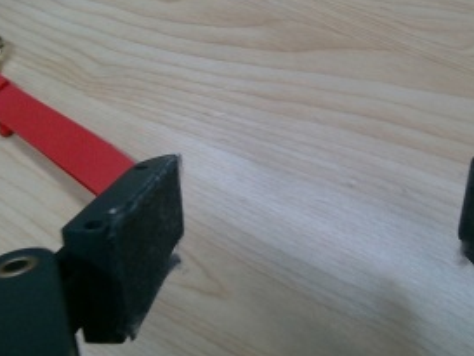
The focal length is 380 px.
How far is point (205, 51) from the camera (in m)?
0.185
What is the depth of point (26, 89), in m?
0.173
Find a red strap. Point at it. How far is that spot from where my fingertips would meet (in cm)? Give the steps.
Where the fingertips would meet: pixel (319, 186), depth ≈ 11.2 cm
Red strap: pixel (73, 148), depth ≈ 14.5 cm
Ahead = object depth − fingertip depth = 14.5 − 11.2 = 3.3 cm
Right of the fingertips ≈ -9.2 cm
Down from the fingertips ≈ -1.3 cm
Distance = √(ahead² + right² + down²) = √(3.3² + (-9.2)² + (-1.3)²) = 9.9 cm
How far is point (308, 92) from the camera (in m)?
0.170
